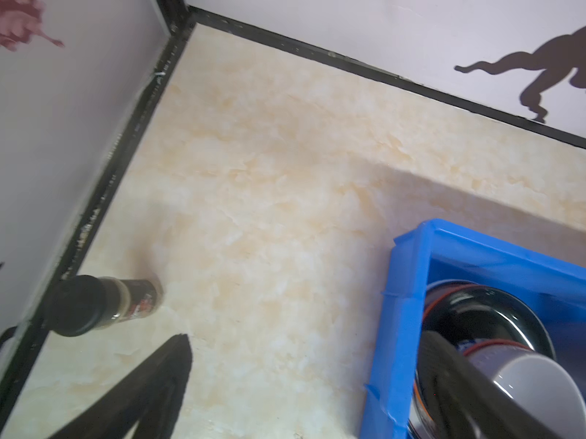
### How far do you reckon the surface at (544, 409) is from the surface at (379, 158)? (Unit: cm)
Approximately 29.1cm

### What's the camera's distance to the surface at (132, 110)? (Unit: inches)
Approximately 14.3in

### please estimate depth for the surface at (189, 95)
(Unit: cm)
Approximately 35.6cm

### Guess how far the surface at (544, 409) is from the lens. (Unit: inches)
Approximately 8.2in

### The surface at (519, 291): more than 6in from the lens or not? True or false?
True

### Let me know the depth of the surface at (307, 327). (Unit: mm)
Approximately 299mm

